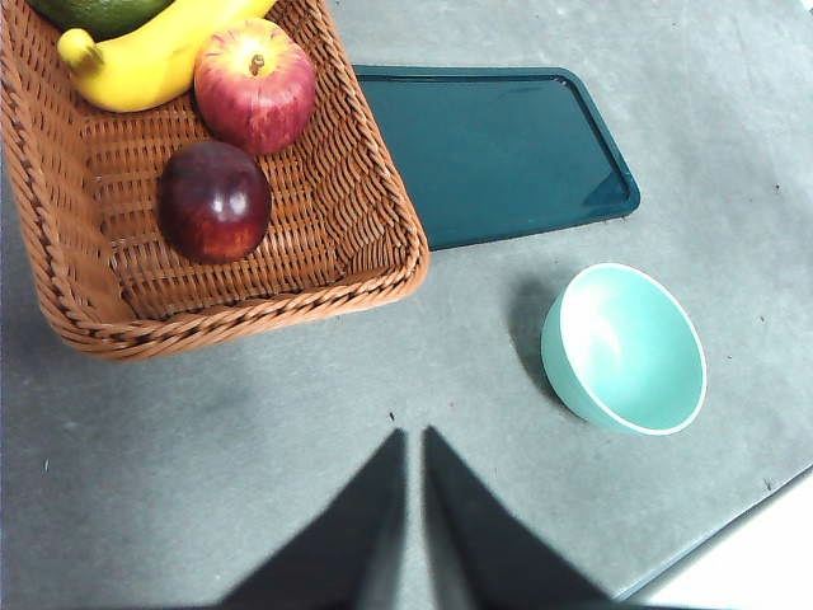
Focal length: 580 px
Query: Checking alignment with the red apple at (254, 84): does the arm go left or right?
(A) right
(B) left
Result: B
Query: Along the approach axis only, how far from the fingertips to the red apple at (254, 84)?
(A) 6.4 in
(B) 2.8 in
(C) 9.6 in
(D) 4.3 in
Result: C
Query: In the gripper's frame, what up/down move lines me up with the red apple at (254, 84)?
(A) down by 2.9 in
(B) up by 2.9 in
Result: B
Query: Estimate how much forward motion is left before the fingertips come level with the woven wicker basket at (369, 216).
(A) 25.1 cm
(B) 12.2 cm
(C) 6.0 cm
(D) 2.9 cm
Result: A
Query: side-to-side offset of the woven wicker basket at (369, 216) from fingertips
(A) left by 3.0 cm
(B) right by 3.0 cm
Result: A
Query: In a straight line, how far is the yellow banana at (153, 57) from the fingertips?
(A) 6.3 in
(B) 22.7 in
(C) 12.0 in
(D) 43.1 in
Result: C
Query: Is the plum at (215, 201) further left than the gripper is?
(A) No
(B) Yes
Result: B
